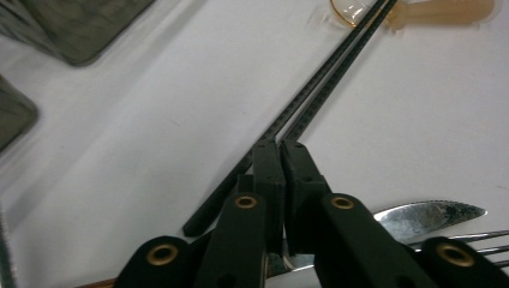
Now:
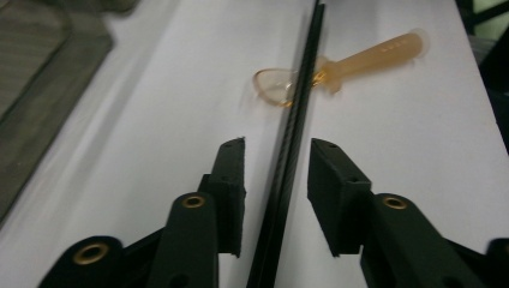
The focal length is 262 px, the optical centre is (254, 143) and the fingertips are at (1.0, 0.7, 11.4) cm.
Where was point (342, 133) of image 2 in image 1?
[395, 67]
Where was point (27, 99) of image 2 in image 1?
out of view
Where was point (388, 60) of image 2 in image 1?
[456, 14]
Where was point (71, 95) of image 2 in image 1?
out of view
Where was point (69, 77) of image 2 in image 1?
out of view
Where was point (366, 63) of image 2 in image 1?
[435, 10]
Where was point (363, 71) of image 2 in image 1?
[428, 20]
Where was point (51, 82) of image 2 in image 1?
out of view
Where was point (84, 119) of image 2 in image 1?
out of view
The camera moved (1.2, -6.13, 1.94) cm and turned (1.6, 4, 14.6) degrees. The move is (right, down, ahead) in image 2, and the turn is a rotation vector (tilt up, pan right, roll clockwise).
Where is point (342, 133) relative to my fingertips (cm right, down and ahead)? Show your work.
Same point in image 1: (395, 67)
Lens distortion: small
With the camera's turn undone = (395, 67) rotated by (-1.6, -4, -14.6) degrees = (350, 48)
Shift in y = 48 − 133 = -85 px
Pixels from centre = 48 − 143 = -95 px
Depth = (focal length × move down − pixels from centre × move ahead) / shift = (262 × (-6.13) − (-95) × 1.94) / (-85) = (-1606.06 − (-184.3)) / (-85) = -1421.76 / (-85) = 16.7 cm
Right of the camera = (x − centre x) × depth / focal length = (342 − 254) × 16.7 / 262 = 5.6 cm
Down from the camera = (y − centre y) × depth / focal length = (133 − 143) × 16.7 / 262 = -0.6 cm
Offset = (right, down, depth) − fingertips = (5.6, -0.6, 16.7) − (1.0, 0.7, 11.4) = (4.6, -1.3, 5.3) cm
Between the fingers? no
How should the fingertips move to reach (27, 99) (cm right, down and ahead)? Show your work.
Same point in image 1: out of view, so can't triangulate
Estimated depth ≈ 12.8 cm
Right of the camera ≈ -11.3 cm
Down from the camera ≈ -2.2 cm
Offset = (right, down, depth) − fingertips = (-11.3, -2.2, 12.8) − (1.0, 0.7, 11.4) = (-12.3, -2.9, 1.4) cm
Between the fingers? no
